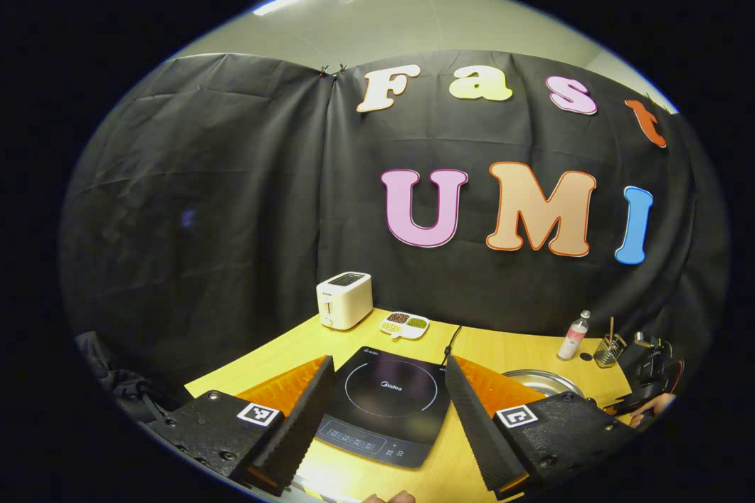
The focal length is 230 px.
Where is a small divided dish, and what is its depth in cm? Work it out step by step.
Pixel: (404, 324)
Endpoints: (380, 324), (428, 326)
Span in pixels = √((428 - 380)² + (326 - 324)²) = 48 px
Actual span ≈ 16.3 cm
Depth = focal length × actual span / span in pixels = 230 × 16.3 / 48 = 78.1 cm
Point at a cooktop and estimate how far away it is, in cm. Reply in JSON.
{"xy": [385, 398], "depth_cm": 36.3}
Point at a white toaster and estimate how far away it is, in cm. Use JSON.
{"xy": [344, 300], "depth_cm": 67.3}
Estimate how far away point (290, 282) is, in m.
0.858
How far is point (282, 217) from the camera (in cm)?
79.5
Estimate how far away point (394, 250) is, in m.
0.810
